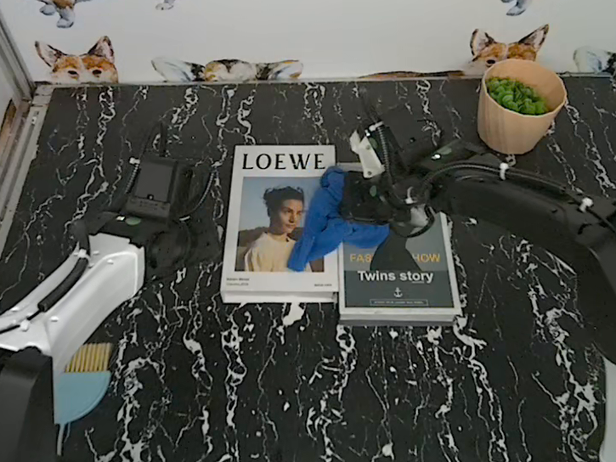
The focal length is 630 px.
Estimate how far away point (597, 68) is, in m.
1.285
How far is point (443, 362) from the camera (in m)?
0.890
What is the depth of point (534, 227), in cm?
59.6
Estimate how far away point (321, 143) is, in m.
1.148
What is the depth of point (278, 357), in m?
0.894
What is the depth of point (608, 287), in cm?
51.6
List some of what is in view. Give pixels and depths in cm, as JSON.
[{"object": "beige pot with green plant", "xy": [520, 101], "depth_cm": 105.3}]
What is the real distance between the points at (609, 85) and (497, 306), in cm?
55.7
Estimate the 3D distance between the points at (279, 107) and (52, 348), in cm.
77.4
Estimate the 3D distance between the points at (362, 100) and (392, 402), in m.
0.565
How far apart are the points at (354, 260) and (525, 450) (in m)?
0.332
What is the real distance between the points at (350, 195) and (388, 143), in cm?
11.4
